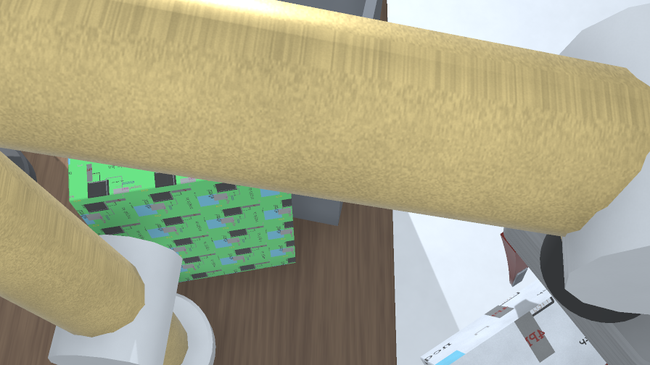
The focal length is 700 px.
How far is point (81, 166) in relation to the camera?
632 mm

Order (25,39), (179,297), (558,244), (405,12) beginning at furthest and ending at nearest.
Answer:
(405,12) > (179,297) > (558,244) > (25,39)

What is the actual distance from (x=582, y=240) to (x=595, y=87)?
62mm

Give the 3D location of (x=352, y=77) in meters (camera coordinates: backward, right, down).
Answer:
(-0.255, 0.010, -0.038)

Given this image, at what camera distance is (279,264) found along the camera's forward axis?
87.8 cm

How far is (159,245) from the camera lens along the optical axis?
645 mm

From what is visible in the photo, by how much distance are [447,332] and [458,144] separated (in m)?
1.468

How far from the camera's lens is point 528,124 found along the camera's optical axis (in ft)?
0.866

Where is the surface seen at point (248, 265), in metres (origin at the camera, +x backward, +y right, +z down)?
(-0.859, -0.095, 0.103)

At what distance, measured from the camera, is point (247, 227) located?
0.747m

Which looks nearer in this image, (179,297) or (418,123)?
(418,123)

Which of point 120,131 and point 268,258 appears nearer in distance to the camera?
point 120,131

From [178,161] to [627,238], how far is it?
17.3cm

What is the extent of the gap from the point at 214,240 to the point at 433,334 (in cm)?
101.6

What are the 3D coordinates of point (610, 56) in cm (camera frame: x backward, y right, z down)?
(-30.0, 12.3, -5.4)

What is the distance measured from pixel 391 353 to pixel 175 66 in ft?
2.141

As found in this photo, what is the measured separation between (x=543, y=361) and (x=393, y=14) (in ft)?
5.381

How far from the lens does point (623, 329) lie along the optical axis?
0.418 meters

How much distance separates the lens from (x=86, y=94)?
247 millimetres

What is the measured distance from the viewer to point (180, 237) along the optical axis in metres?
0.739

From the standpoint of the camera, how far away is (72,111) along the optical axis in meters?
0.249

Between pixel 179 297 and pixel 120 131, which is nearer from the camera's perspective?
pixel 120 131

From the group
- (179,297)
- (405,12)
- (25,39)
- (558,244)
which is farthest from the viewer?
(405,12)
